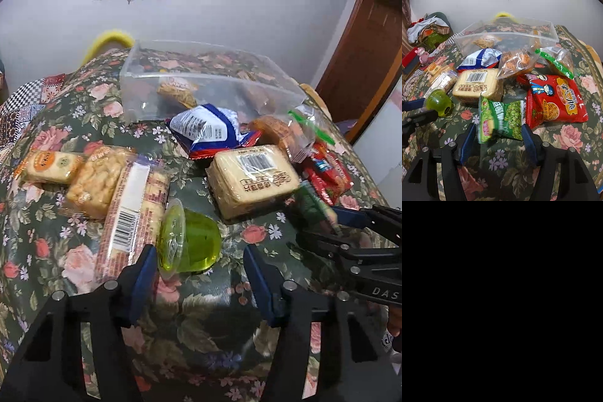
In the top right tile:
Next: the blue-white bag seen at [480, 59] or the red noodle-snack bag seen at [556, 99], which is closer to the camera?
the red noodle-snack bag
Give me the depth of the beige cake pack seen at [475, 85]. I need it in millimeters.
134 mm
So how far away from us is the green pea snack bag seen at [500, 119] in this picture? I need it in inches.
4 in
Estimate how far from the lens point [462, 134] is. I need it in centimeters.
9 cm
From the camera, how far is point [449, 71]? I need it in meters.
0.20 m
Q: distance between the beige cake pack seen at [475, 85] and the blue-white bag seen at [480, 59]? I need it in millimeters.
61 mm
